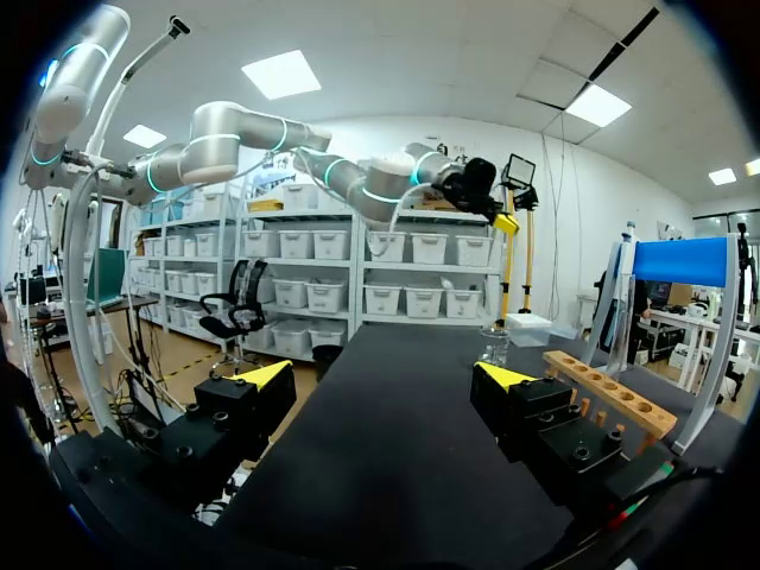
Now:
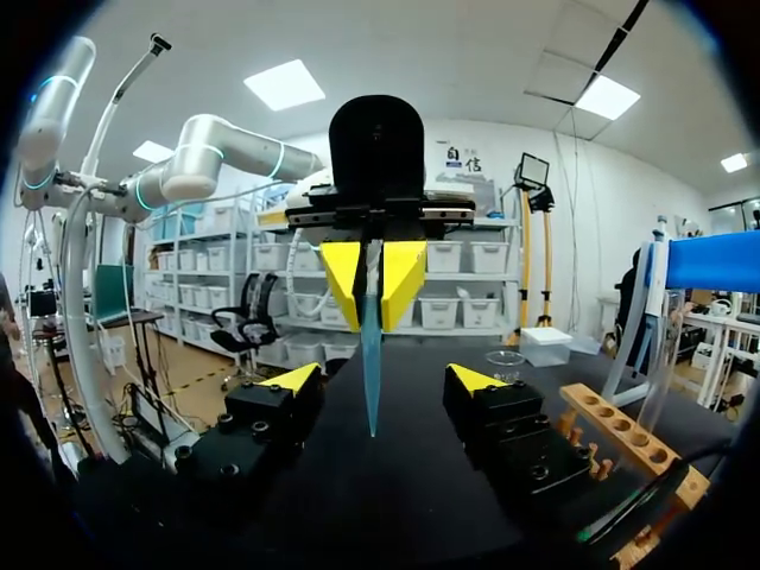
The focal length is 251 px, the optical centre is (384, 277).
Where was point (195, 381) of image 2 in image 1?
[183, 368]
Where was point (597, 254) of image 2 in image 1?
[578, 253]
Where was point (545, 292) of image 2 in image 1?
[526, 286]
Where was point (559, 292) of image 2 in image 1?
[540, 287]
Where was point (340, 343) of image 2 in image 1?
[326, 330]
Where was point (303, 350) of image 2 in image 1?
[290, 337]
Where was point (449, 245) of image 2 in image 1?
[435, 237]
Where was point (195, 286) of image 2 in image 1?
[182, 273]
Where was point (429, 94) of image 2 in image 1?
[423, 91]
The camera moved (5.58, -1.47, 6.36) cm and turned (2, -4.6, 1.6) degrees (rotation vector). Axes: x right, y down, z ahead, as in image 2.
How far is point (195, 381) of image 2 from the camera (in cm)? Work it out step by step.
Match in image 1: (183, 368)
Lens distortion: too large to triangulate
Depth by eye ≈ 158.6 cm
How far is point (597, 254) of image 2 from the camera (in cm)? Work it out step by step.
Match in image 1: (578, 253)
Lens distortion: too large to triangulate
Depth by eye ≈ 200.4 cm
